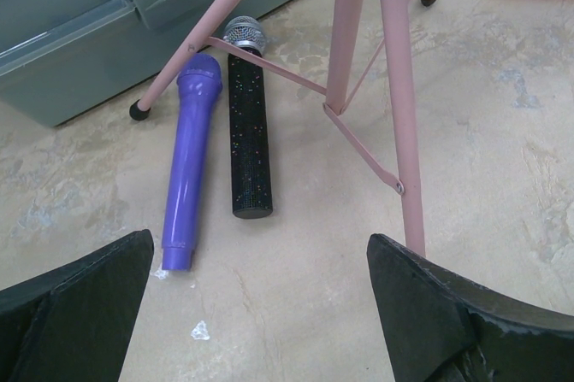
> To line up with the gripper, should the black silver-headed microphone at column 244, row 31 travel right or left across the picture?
Right
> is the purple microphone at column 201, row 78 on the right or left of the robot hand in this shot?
Left
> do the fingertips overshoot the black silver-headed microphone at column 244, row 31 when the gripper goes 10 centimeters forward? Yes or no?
No
